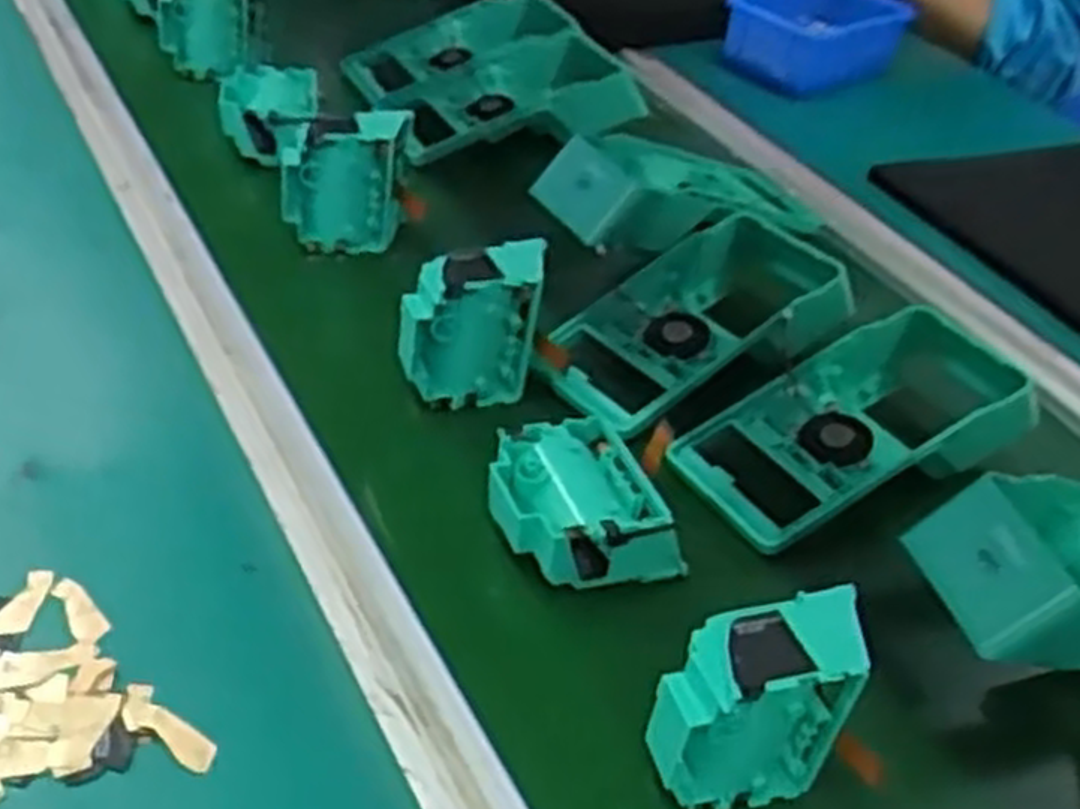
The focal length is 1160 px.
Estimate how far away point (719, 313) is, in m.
0.620
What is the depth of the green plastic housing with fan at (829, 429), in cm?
59.3
